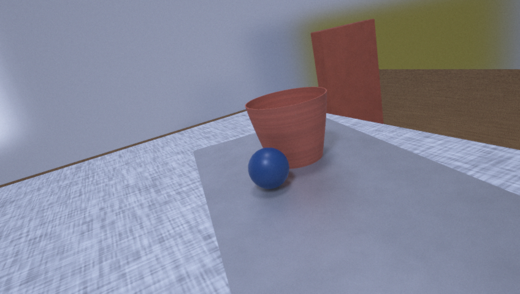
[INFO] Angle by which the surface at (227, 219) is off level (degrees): 0
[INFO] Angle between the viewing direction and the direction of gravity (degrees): 71
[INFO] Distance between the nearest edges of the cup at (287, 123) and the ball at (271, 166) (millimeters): 15
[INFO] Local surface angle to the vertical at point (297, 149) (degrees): 13
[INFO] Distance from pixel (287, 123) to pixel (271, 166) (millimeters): 55
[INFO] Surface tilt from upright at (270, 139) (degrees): 12
